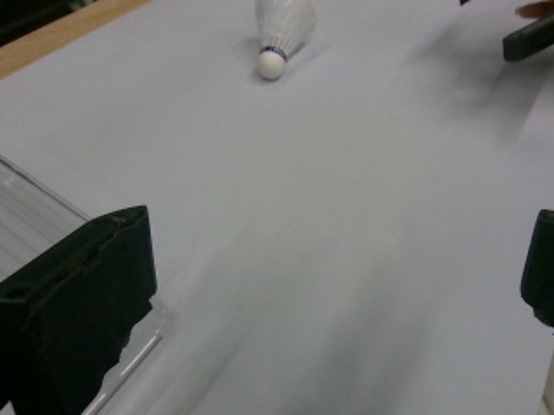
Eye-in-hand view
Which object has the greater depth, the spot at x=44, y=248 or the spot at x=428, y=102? The spot at x=428, y=102
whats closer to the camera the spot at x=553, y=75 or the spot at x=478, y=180 The spot at x=478, y=180
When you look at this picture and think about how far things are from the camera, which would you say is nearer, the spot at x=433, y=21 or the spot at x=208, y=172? The spot at x=208, y=172
